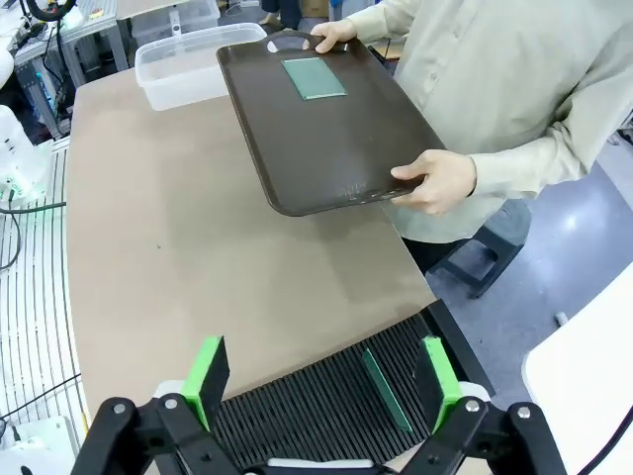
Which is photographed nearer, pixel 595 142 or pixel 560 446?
pixel 595 142

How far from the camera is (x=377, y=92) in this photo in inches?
22.38

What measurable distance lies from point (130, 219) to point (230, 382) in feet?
1.156

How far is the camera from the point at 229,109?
2.478 ft

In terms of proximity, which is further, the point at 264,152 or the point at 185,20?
the point at 185,20

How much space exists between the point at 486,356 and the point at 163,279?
1432 mm

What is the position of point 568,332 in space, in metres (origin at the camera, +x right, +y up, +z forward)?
(0.504, -0.168, 0.569)

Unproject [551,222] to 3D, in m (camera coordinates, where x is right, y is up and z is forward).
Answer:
(1.474, 0.170, 1.876)

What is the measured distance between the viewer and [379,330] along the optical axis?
542mm

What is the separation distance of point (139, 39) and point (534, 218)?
253.3 centimetres

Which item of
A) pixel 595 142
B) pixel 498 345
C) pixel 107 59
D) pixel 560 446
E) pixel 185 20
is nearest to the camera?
pixel 595 142

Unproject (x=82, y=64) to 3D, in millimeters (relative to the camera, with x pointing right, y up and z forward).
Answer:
(-1562, 1231, 1763)

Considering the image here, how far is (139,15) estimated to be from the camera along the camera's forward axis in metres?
1.630

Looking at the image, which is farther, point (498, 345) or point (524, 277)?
point (524, 277)

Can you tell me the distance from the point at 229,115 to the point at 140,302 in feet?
1.498

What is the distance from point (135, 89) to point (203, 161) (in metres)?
0.357

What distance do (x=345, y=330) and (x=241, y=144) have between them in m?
0.429

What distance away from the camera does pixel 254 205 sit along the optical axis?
24.92 inches

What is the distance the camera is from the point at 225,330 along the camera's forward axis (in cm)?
51.7

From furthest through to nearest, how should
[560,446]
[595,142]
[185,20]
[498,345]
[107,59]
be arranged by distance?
1. [107,59]
2. [185,20]
3. [498,345]
4. [560,446]
5. [595,142]

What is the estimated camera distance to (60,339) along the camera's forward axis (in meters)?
0.586

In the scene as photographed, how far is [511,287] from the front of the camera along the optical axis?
5.348ft

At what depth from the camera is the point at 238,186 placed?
65.0 cm
